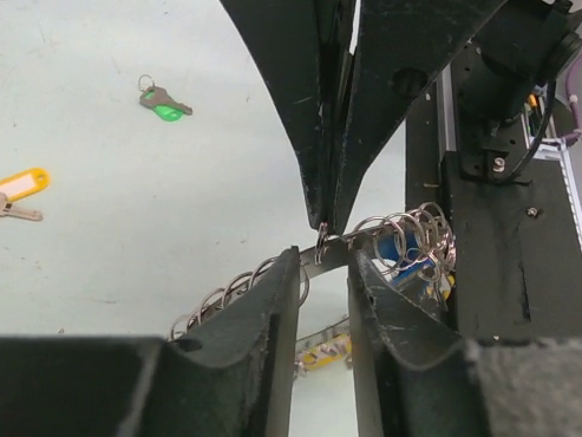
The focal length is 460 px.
Estimate the camera's range to the spot at x=516, y=180.

425 mm.

Guess how far the spot at x=393, y=23 is from the lens.

82 mm.

Work out how far the spot at x=278, y=362 is from the camera's viewpoint.

87 mm.

Any idea how far the spot at x=108, y=78 is from the spot at x=278, y=362?

464 mm.

farther from camera: the spot at x=398, y=187 or the spot at x=560, y=100?

The spot at x=560, y=100.

Estimate how far the spot at x=560, y=100 lies from the spot at x=516, y=180 in the physical scene.

150 mm.

The spot at x=108, y=78: less than 600 mm from camera?

Yes.

